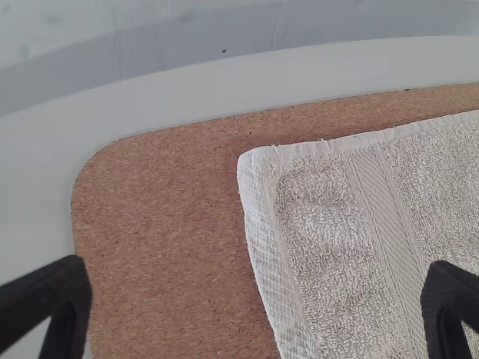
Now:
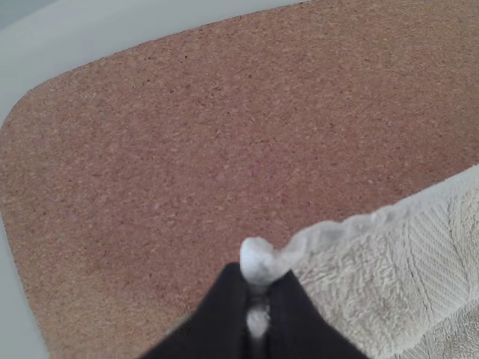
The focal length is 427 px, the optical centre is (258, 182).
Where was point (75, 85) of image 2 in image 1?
[156, 143]
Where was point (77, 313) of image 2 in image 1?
[134, 330]
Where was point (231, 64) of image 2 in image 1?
[285, 141]
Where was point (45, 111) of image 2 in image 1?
[127, 159]
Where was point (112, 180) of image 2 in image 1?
[184, 220]
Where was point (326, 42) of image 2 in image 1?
[358, 129]
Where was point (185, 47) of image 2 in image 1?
[250, 125]
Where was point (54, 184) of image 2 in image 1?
[129, 218]
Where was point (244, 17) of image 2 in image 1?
[295, 106]
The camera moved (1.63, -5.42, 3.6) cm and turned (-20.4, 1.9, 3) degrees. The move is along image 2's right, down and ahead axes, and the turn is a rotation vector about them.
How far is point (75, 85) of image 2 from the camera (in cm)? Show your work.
Same point in image 1: (156, 143)
Lens distortion: too large to triangulate
Depth ~ 17.5 cm
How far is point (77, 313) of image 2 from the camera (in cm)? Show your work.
Same point in image 1: (134, 330)
Lens distortion: too large to triangulate
Depth ~ 16.9 cm
